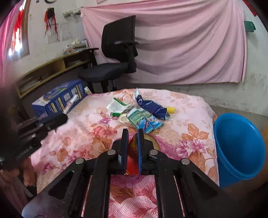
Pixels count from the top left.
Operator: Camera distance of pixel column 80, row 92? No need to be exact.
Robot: Roughly 35 cm from the viewpoint.
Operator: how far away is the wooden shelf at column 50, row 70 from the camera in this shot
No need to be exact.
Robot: 80 cm.
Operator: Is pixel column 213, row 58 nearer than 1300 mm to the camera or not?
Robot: Yes.
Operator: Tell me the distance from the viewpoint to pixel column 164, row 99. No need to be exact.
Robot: Somewhere near 33 cm.
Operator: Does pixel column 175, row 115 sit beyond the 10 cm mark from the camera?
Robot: Yes.
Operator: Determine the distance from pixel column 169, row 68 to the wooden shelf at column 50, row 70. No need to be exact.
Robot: roughly 126 cm
